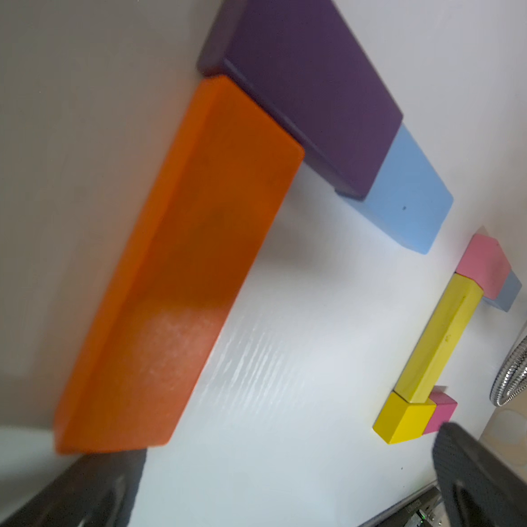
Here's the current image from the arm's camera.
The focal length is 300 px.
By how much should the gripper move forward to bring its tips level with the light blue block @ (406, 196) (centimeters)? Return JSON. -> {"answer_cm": 5.3}
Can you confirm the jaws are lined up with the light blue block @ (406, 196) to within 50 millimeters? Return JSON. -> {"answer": false}
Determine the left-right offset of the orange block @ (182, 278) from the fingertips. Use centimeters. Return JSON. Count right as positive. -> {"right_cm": -2.7}
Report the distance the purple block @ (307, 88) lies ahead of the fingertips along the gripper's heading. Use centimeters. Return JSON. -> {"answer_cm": 2.4}
